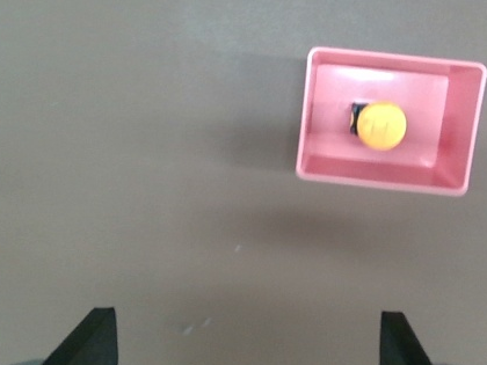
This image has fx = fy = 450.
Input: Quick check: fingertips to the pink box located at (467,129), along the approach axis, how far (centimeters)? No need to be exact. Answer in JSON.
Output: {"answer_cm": 22}
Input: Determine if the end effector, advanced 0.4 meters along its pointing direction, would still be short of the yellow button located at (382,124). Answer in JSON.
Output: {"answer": false}
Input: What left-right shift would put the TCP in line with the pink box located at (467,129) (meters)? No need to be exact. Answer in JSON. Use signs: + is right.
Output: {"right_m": 0.17}
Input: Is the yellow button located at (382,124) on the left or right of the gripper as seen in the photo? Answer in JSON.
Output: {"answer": "right"}
